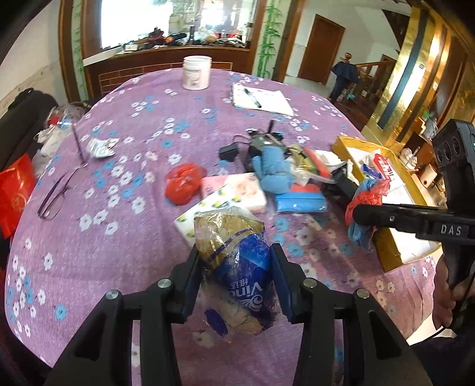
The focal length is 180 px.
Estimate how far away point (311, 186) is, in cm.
26.8
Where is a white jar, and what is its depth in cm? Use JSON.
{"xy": [196, 66], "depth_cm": 42.3}
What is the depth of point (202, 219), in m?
0.109
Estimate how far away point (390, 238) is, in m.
0.205
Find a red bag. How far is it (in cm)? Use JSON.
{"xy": [183, 178], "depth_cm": 21.9}
